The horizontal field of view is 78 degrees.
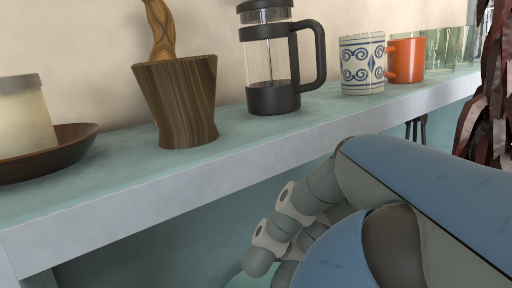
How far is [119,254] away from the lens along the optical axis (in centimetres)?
55.8

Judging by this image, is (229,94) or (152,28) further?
(229,94)

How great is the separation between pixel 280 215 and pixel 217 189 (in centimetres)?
11.5

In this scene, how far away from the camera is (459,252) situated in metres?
0.082

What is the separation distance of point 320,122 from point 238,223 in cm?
36.5

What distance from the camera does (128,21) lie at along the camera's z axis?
51.2cm

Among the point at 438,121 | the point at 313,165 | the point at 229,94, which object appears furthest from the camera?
the point at 438,121

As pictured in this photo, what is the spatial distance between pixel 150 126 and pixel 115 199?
25.6 centimetres

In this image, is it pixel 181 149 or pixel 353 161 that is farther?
pixel 181 149

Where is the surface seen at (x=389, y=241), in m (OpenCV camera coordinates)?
(0.043, 0.032, 0.103)

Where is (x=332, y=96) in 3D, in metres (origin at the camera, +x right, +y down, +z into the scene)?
(0.144, -0.089, 0.596)

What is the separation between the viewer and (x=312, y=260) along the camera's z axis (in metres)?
0.122

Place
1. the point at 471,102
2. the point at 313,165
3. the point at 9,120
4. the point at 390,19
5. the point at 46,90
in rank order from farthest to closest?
the point at 390,19 > the point at 313,165 > the point at 471,102 > the point at 46,90 > the point at 9,120

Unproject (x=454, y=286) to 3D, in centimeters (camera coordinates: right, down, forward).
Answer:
(5.1, 3.6, 8.1)

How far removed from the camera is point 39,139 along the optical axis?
0.350m

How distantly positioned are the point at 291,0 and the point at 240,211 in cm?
43.9

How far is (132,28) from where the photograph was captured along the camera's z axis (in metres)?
0.518

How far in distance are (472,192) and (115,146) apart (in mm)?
417

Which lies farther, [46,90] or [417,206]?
[46,90]

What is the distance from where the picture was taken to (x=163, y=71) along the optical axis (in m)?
0.341

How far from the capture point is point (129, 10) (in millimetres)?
510

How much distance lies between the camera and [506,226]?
0.250ft

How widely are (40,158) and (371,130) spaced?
0.436 metres
